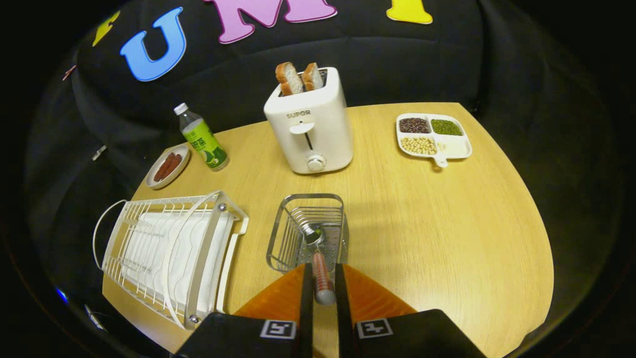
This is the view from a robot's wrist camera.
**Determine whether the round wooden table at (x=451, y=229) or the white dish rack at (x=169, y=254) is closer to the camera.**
the round wooden table

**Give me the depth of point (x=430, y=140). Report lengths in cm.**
35 cm

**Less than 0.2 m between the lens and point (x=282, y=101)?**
no

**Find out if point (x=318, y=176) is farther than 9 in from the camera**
yes

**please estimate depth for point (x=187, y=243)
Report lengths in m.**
0.34 m

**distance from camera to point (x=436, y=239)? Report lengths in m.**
0.24 m

